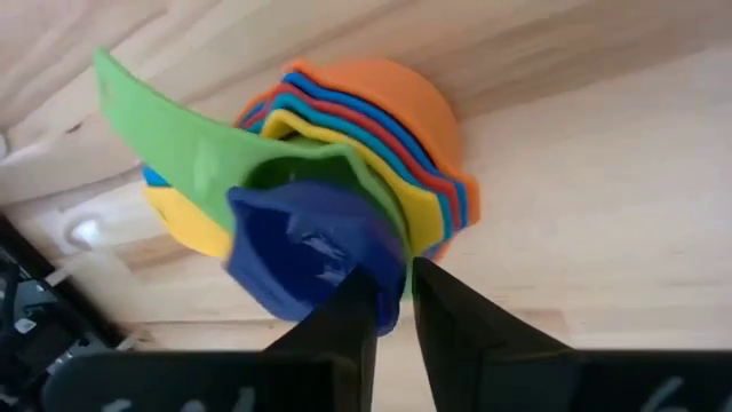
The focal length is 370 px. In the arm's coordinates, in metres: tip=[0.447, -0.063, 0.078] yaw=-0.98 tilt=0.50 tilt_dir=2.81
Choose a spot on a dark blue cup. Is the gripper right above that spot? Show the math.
Dark blue cup: at (307, 252)
Spot straight below the gripper: (411, 245)
Error right in the picture ≈ -0.028 m
Error up in the picture ≈ 0.001 m
Picture right, in the arm's axes = (cos(yaw), sin(yaw)) = (cos(-0.98), sin(-0.98)) = (0.557, -0.830)
Picture up, in the arm's axes = (-sin(yaw), cos(yaw)) = (0.830, 0.557)
Move = error right × picture right + error up × picture up = -0.028 × (0.557, -0.830) + 0.001 × (0.830, 0.557) = (-0.015, 0.024) m
Goal = tip + move = (0.447, -0.063) + (-0.015, 0.024) = (0.432, -0.039) m
Distance to move = √((-0.015)² + 0.024²) = 0.028 m
Lined up (within 0.02 m)? 0.028 ≥ 0.02, so no
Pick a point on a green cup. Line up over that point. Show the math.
Green cup: at (207, 155)
Spot straight below the gripper: (411, 245)
Error right in the picture ≈ -0.067 m
Error up in the picture ≈ 0.023 m
Picture right, in the arm's axes = (cos(yaw), sin(yaw)) = (cos(-0.98), sin(-0.98)) = (0.557, -0.830)
Picture up, in the arm's axes = (-sin(yaw), cos(yaw)) = (0.830, 0.557)
Move = error right × picture right + error up × picture up = -0.067 × (0.557, -0.830) + 0.023 × (0.830, 0.557) = (-0.018, 0.068) m
Goal = tip + move = (0.447, -0.063) + (-0.018, 0.068) = (0.429, 0.005) m
Distance to move = √((-0.018)² + 0.068²) = 0.070 m
Lined up to begin with (within 0.02 m)? 0.070 ≥ 0.02, so no
